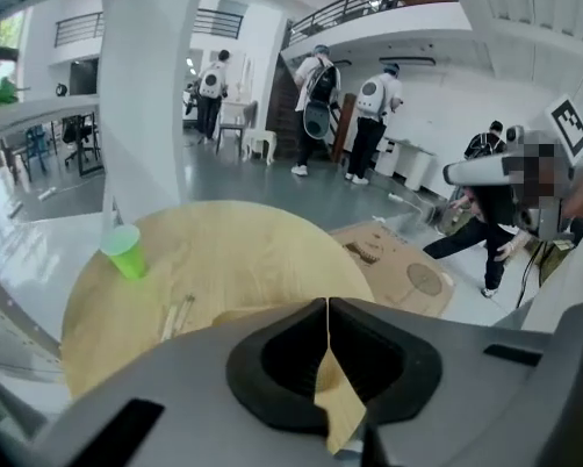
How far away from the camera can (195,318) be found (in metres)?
0.267

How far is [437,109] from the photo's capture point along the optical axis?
199.0 centimetres

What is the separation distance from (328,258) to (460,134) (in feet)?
11.393

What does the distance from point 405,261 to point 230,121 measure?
11.286ft

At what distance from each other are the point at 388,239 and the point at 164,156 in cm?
134.6

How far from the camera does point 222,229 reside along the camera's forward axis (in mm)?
443

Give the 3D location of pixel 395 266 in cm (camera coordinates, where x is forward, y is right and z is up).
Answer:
(94.5, 62.5, -21.6)

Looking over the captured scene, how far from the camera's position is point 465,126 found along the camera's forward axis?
1683 mm

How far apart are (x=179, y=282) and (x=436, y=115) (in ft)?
12.908

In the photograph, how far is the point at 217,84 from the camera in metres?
2.383

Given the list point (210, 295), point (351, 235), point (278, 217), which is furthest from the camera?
point (351, 235)

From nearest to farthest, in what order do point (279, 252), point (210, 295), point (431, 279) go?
point (210, 295) → point (279, 252) → point (431, 279)

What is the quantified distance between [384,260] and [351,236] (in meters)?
0.290

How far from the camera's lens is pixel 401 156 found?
288.3 cm

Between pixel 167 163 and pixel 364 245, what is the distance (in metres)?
1.107

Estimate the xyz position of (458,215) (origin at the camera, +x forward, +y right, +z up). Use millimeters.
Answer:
(1902, 2479, 214)

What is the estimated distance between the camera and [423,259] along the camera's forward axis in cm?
99.6

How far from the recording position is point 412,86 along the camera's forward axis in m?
2.186

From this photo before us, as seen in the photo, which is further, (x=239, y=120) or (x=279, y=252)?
(x=239, y=120)

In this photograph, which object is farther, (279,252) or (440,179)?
(440,179)

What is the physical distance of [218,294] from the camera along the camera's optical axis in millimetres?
308

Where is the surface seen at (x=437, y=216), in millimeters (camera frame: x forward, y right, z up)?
(2248, 2367, 229)

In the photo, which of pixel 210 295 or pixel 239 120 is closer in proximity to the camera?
pixel 210 295
